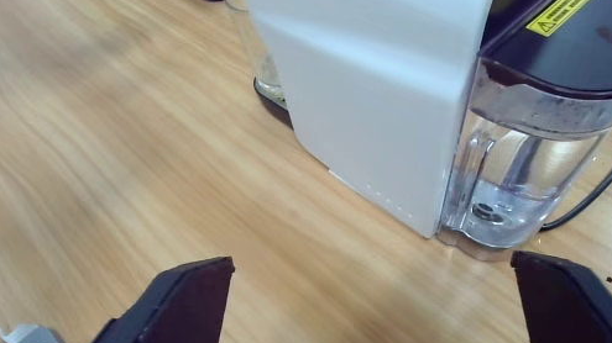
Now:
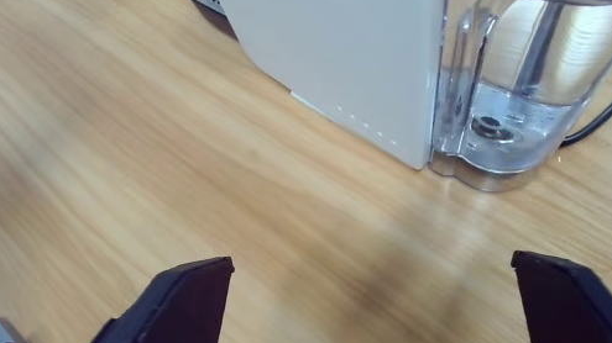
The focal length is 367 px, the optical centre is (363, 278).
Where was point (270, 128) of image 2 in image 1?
[308, 195]
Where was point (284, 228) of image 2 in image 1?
[314, 275]
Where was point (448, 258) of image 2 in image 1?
[448, 310]
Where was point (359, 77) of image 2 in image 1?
[389, 166]
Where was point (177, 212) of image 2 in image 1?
[224, 254]
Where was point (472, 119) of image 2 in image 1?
[473, 204]
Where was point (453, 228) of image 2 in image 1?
[453, 287]
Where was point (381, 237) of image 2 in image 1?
[394, 289]
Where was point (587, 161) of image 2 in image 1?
[561, 244]
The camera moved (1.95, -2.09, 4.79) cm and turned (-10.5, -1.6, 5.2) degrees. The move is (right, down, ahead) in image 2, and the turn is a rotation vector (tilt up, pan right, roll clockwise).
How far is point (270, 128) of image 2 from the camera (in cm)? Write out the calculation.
Same point in image 1: (308, 195)
Lens distortion: small
With the camera's turn undone = (308, 195) rotated by (10.5, 1.6, -5.2) degrees = (305, 126)
Disparity in x = 305 − 270 = 35 px
Pixels from centre = 305 − 363 = -58 px
Depth = (focal length × move right − pixels from centre × move ahead) / disparity = (367 × 1.95 − (-58) × 4.79) / 35 = (715.65 − (-277.82)) / 35 = 993.47 / 35 = 28.4 cm
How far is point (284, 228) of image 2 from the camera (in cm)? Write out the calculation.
Same point in image 1: (314, 275)
Lens distortion: small
With the camera's turn undone = (314, 275) rotated by (10.5, 1.6, -5.2) degrees = (320, 211)
Disparity in x = 320 − 284 = 36 px
Pixels from centre = 320 − 363 = -43 px
Depth = (focal length × move right − pixels from centre × move ahead) / disparity = (367 × 1.95 − (-43) × 4.79) / 36 = (715.65 − (-205.97)) / 36 = 921.62 / 36 = 25.6 cm
